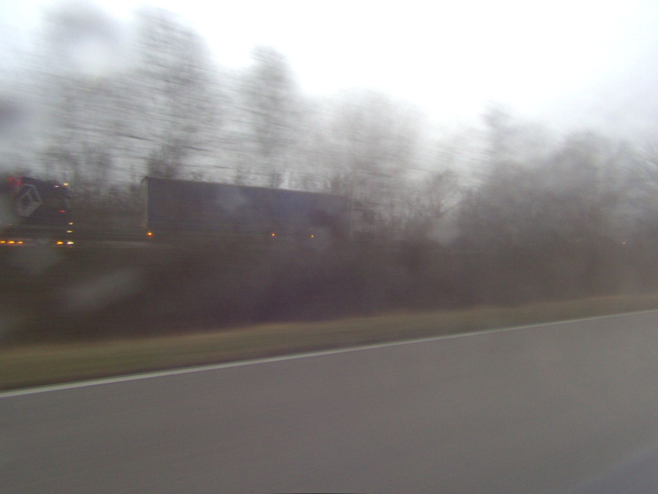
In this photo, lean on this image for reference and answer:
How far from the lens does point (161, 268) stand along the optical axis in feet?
29.3

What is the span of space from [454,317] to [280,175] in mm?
6502

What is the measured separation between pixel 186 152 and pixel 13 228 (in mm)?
4634

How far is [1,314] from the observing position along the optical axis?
7.28 m

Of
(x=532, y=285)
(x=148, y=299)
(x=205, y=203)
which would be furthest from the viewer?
(x=532, y=285)

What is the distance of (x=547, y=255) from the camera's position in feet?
55.6

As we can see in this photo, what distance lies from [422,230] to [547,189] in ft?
27.3

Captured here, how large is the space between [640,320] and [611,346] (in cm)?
356

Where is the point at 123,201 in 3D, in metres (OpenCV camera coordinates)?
(-4.47, -0.96, 8.71)

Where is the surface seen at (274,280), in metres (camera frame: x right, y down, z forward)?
(-1.39, 0.81, 10.29)

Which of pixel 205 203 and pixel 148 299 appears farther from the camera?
pixel 205 203

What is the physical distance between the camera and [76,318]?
317 inches

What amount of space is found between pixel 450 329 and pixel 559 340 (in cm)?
175

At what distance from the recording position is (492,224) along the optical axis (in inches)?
621

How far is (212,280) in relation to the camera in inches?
367

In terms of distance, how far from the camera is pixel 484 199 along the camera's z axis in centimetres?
1656

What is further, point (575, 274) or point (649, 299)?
point (575, 274)

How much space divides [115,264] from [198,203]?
224 centimetres

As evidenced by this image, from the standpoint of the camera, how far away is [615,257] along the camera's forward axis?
20.0 metres

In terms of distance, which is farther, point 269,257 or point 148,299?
point 269,257

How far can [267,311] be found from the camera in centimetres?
1018

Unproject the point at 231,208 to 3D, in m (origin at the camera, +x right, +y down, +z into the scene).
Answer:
(-2.40, -0.92, 9.95)

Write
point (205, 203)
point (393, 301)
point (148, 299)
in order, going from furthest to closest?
point (393, 301), point (205, 203), point (148, 299)
